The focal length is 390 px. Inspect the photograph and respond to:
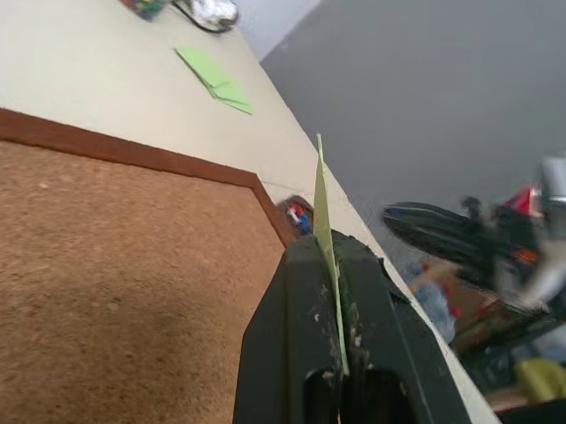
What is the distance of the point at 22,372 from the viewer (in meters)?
0.115

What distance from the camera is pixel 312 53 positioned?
856 mm

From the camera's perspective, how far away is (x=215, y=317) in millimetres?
193

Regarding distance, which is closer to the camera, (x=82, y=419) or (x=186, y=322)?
(x=82, y=419)

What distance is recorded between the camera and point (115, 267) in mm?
165

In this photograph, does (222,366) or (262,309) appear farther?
(222,366)

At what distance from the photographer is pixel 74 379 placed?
12.5cm

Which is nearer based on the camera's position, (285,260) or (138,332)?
(285,260)

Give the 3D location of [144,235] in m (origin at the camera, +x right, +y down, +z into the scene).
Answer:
(-0.068, 0.012, 0.191)

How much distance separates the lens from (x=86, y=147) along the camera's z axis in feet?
0.643

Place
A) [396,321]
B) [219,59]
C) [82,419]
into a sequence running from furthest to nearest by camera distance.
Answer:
[219,59] → [82,419] → [396,321]

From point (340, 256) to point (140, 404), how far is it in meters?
0.104

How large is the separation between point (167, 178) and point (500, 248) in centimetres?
21.1

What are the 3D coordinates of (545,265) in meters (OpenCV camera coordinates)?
(0.152, 0.031, 0.221)

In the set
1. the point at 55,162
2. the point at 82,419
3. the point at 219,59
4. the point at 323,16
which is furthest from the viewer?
the point at 323,16

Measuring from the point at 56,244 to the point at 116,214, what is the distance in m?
0.037

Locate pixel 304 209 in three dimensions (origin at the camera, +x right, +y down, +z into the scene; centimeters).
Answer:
(2.2, -0.2, 39.2)

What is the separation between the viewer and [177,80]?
384mm

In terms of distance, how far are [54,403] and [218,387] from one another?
2.68 inches

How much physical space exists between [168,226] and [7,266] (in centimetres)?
8.5

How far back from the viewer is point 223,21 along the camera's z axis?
573 mm

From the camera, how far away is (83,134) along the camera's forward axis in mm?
201

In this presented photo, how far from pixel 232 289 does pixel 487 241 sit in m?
0.165
